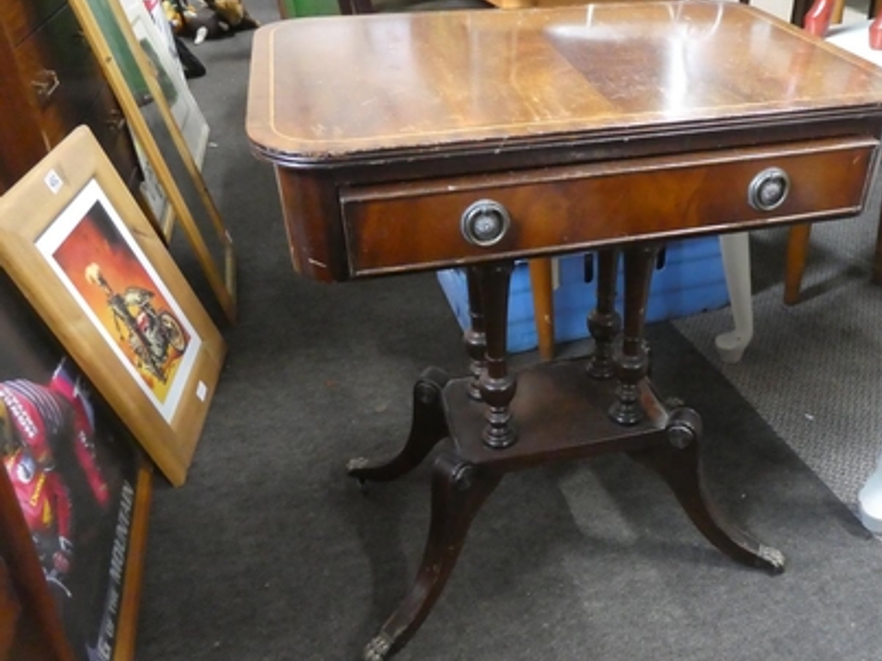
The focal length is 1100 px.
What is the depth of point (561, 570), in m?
1.56
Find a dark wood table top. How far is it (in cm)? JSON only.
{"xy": [543, 86], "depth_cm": 116.3}
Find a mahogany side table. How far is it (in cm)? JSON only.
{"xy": [537, 191], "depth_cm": 110.2}
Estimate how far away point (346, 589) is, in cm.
153.7
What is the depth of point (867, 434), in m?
1.77
